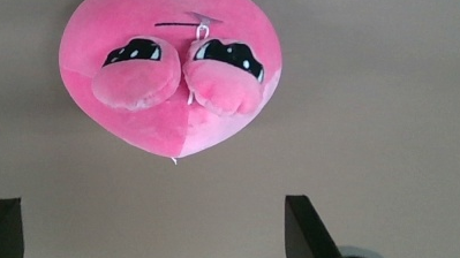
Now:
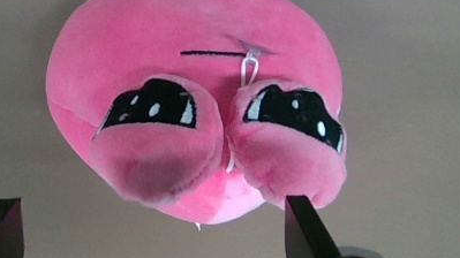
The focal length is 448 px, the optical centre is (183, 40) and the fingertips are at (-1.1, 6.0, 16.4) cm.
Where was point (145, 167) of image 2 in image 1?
[127, 85]
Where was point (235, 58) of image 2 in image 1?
[193, 26]
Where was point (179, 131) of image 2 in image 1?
[149, 62]
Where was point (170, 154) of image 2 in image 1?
[143, 76]
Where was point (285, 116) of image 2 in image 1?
[221, 56]
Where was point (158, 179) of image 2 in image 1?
[135, 91]
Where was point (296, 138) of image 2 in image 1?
[227, 67]
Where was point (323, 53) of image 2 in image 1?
[262, 28]
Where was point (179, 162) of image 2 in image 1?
[149, 80]
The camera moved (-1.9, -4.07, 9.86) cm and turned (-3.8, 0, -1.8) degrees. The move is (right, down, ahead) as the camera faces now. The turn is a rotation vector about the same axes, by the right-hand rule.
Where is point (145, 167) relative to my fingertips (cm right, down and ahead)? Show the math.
Same point in image 1: (127, 85)
Lens distortion: small
Without the rotation = (127, 85) rotated by (3.8, 0, 1.8) degrees = (126, 53)
Disparity in y = 53 - 167 = -114 px
Pixels from centre = 53 - 40 = 13 px
Depth = (focal length * move down - pixels from centre * move ahead) / disparity = (448 * (-4.07) - 13 * 9.86) / (-114) = (-1823.36 - 128.18) / (-114) = -1951.54 / (-114) = 17.1 cm
Right of the camera = (x - centre x) * depth / focal length = (145 - 183) * 17.1 / 448 = -1.5 cm
Down from the camera = (y - centre y) * depth / focal length = (167 - 40) * 17.1 / 448 = 4.8 cm
From the fingertips = (right, down, depth) - fingertips = (-1.5, 4.8, 17.1) - (-1.1, 6.0, 16.4) = (-0.4, -1.2, 0.7) cm
Would the fingertips close on that exact spot? maybe
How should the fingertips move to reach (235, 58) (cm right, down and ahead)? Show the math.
Same point in image 1: (193, 26)
Lens distortion: small
Without the rotation = (193, 26) rotated by (3.8, 0, 1.8) degrees = (194, -4)
Disparity in y = -4 - 58 = -62 px
Pixels from centre = -4 - 40 = -44 px
Depth = (focal length * move down - pixels from centre * move ahead) / disparity = (448 * (-4.07) - (-44) * 9.86) / (-62) = (-1823.36 - (-433.84)) / (-62) = -1389.52 / (-62) = 22.4 cm
Right of the camera = (x - centre x) * depth / focal length = (235 - 183) * 22.4 / 448 = 2.6 cm
Down from the camera = (y - centre y) * depth / focal length = (58 - 40) * 22.4 / 448 = 0.9 cm
From the fingertips = (right, down, depth) - fingertips = (2.6, 0.9, 22.4) - (-1.1, 6.0, 16.4) = (3.7, -5.1, 6.0) cm
Would the fingertips close on that exact spot? no
